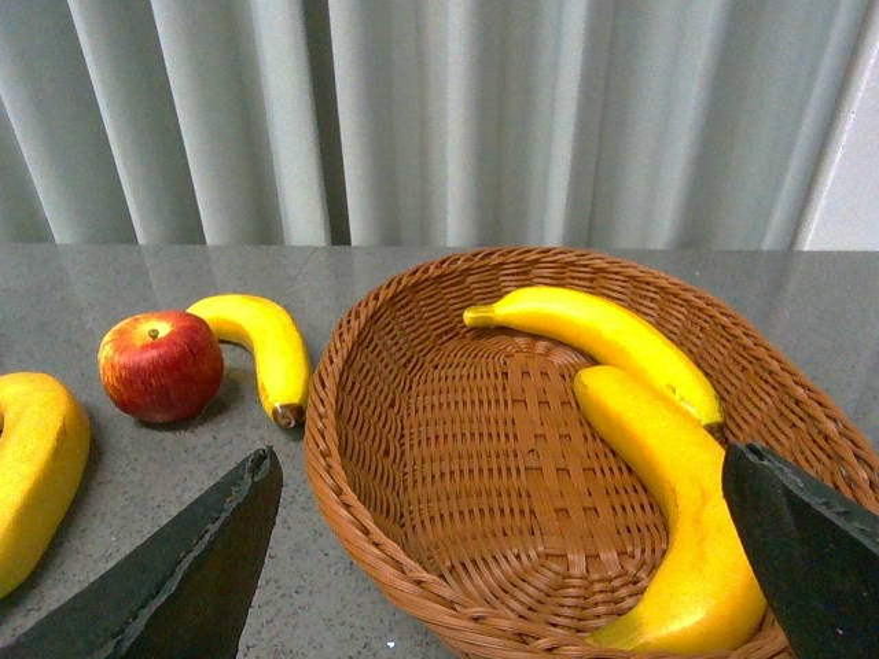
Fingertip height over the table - 155 millimeters
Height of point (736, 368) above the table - 47 millimeters
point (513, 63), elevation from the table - 191 millimeters
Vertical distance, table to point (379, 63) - 193 millimeters
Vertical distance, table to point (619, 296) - 48 millimeters
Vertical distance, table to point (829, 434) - 60 millimeters
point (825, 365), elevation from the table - 0 millimeters
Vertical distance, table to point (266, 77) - 181 millimeters
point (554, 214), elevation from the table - 32 millimeters
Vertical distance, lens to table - 224 millimeters
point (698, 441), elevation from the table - 49 millimeters
